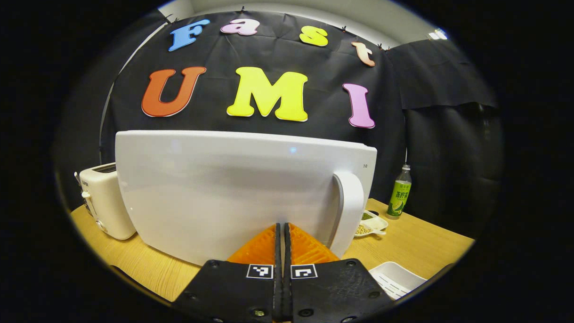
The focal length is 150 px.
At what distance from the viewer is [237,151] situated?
127 millimetres

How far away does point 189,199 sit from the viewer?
0.413ft

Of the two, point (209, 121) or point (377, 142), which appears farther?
point (377, 142)

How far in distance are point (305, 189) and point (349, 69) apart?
0.860m

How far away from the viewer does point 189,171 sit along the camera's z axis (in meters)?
0.122

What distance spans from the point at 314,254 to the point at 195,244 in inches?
5.87

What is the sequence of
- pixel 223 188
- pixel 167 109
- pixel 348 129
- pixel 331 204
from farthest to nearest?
1. pixel 348 129
2. pixel 167 109
3. pixel 331 204
4. pixel 223 188

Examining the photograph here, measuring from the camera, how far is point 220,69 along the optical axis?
49.8 centimetres

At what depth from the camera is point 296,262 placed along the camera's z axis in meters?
0.077

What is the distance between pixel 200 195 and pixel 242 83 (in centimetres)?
58.4

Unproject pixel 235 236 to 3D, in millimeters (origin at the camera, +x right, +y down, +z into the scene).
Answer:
(-57, 96, 142)

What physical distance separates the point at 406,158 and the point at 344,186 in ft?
3.078

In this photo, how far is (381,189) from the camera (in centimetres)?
71.7

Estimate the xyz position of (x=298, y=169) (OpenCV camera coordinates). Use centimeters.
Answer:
(1.1, 0.8, 14.1)

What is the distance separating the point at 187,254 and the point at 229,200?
133mm

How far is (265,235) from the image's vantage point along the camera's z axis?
0.118 metres

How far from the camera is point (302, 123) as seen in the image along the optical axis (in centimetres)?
60.4

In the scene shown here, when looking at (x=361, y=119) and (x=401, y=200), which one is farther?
(x=361, y=119)

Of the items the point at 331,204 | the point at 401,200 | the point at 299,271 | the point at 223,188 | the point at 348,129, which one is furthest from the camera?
the point at 348,129

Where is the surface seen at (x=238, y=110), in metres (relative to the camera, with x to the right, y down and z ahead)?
(-0.192, -0.226, 0.539)

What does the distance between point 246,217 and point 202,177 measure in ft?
0.204

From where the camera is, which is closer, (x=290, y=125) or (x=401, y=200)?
(x=401, y=200)

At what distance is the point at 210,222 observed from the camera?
0.134m
